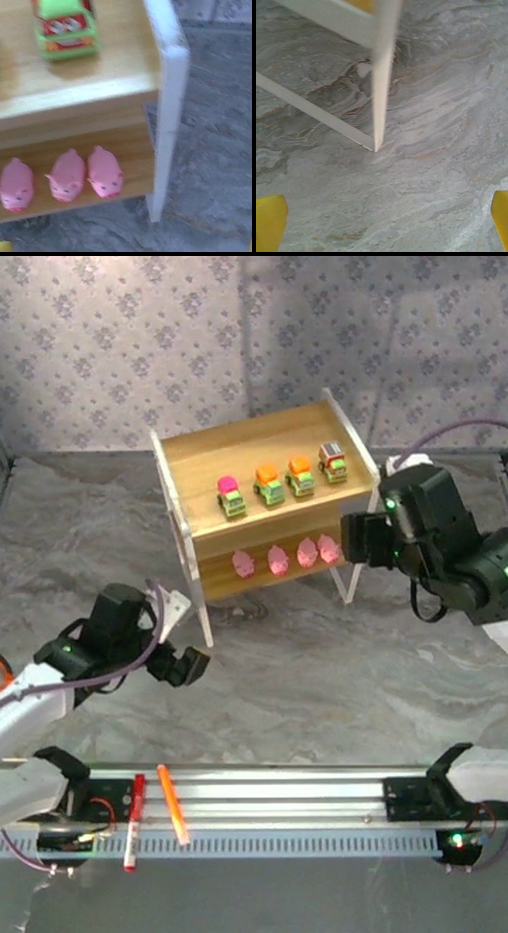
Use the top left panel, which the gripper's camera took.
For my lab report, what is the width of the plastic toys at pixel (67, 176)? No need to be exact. Something like 4 cm.
